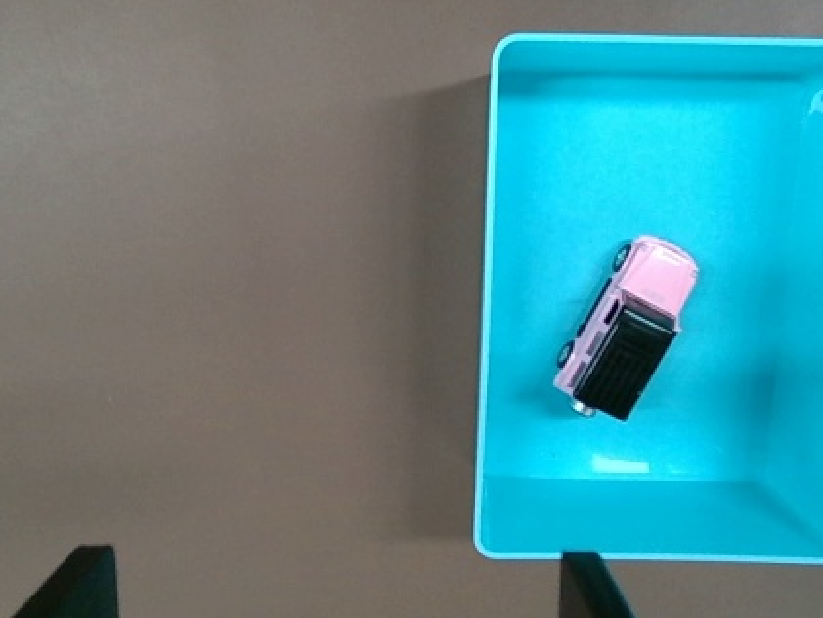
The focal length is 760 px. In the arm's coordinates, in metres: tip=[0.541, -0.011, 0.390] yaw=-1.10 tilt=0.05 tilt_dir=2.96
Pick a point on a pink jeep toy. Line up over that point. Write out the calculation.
Pink jeep toy: pixel (628, 329)
Spot straight below the gripper: (391, 292)
Gap right in the image ≈ 0.154 m
Gap up in the image ≈ -0.017 m
Image right, in the arm's axes = (cos(yaw), sin(yaw)) = (cos(-1.10), sin(-1.10)) = (0.454, -0.891)
Image up, in the arm's axes = (-sin(yaw), cos(yaw)) = (0.891, 0.454)
Move = gap right × image right + gap up × image up = 0.154 × (0.454, -0.891) + (-0.017) × (0.891, 0.454) = (0.055, -0.145) m
New position = tip + move = (0.541, -0.011) + (0.055, -0.145) = (0.596, -0.156) m
Length of the move = √(0.055² + (-0.145)²) = 0.155 m
Lined up to begin with (within 0.02 m)? 0.155 ≥ 0.02, so no
